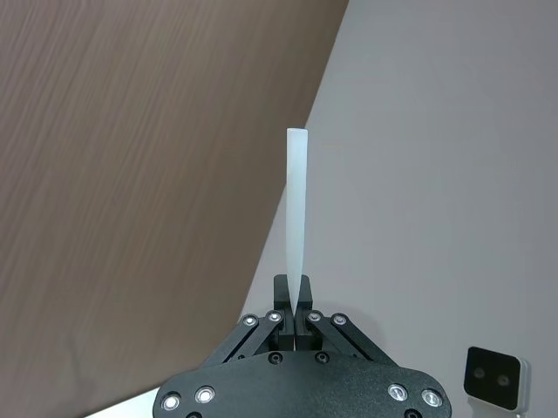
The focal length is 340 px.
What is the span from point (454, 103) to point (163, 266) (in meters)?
0.67

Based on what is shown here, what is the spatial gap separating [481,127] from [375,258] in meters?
0.34

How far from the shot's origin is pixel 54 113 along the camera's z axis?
0.34 meters

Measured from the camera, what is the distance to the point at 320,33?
78.0 cm

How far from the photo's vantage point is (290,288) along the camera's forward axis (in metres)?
0.16

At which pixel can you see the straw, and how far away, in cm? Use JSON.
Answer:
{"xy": [297, 209], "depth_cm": 15.0}

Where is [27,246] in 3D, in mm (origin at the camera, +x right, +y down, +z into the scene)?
(-259, 37, 351)

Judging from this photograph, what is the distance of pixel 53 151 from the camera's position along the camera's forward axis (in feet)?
1.14

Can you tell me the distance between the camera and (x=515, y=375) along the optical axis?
9.54 inches

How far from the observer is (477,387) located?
25.9 cm

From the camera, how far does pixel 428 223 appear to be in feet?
2.34

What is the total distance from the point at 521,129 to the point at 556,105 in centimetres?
6.6

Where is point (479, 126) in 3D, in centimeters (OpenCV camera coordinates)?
(41.2, -17.2, 69.5)

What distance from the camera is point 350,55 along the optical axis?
33.07 inches

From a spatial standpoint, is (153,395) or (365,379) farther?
(153,395)

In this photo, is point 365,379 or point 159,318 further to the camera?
point 159,318

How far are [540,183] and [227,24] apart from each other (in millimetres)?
624
